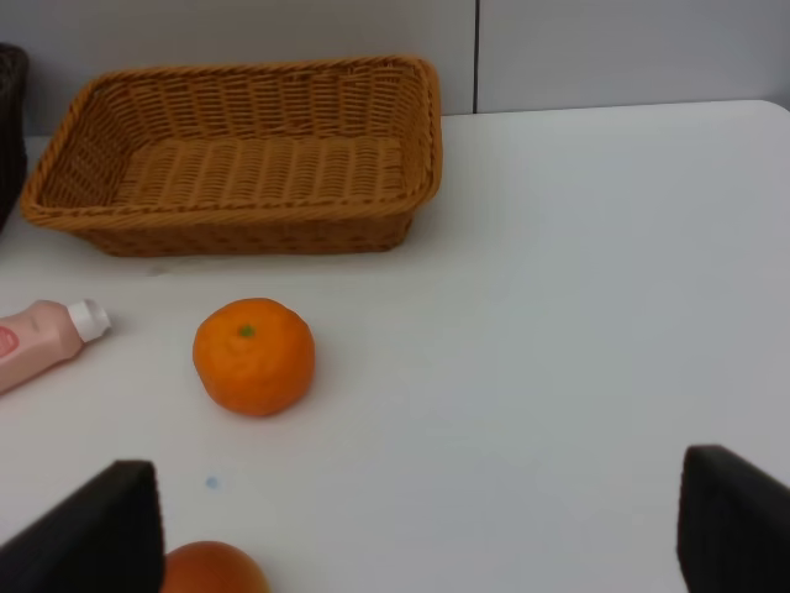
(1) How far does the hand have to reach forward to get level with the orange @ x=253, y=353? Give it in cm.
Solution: about 27.9 cm
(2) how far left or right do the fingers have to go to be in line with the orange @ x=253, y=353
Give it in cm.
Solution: left 8.3 cm
